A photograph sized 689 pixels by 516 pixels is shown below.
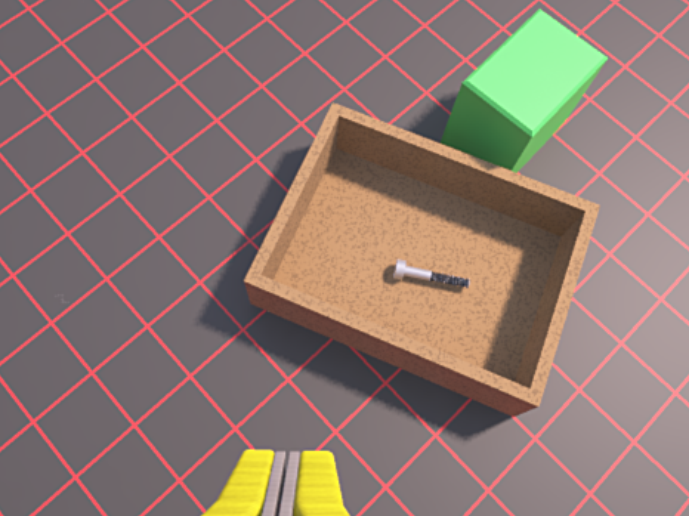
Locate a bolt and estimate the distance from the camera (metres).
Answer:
(428, 275), 0.265 metres

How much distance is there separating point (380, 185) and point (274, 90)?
0.212 ft

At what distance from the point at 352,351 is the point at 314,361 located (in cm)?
1.5

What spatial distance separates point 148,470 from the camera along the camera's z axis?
0.245 m

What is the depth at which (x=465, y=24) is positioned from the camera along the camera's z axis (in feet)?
1.033

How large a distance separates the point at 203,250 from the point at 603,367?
16.0 centimetres

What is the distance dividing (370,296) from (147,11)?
0.548ft

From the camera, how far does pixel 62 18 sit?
0.306 meters

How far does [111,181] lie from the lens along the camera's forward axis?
28.1 cm

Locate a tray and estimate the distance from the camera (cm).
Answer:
(436, 226), 27.8 cm

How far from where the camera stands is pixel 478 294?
26.9 centimetres

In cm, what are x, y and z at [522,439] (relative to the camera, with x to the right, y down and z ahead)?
(6.4, 6.6, 25.5)

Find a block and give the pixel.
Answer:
(522,93)

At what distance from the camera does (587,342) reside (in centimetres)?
26.8

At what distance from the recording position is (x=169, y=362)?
258mm

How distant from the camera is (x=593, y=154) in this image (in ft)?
0.969

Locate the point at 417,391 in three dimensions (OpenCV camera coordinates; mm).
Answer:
(27, 49, 259)
